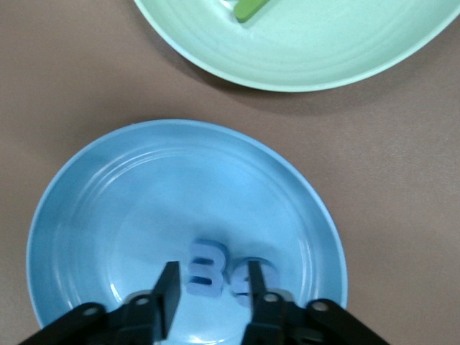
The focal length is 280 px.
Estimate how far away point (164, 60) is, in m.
0.184
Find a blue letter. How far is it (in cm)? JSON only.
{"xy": [206, 269], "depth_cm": 18.3}
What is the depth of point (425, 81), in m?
0.169
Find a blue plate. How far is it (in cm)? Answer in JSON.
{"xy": [86, 215], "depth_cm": 18.6}
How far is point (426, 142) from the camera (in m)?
0.174
